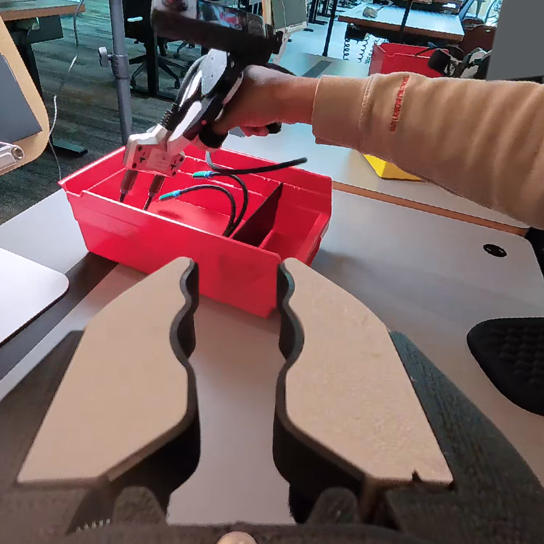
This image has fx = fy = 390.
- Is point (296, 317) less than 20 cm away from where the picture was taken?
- yes
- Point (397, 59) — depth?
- approx. 136.7 cm
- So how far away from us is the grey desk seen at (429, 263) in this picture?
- approx. 61.0 cm
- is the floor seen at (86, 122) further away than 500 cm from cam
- no
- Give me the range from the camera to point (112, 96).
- approx. 318.5 cm
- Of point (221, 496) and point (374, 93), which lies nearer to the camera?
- point (221, 496)
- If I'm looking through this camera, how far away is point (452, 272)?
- approx. 59.7 cm
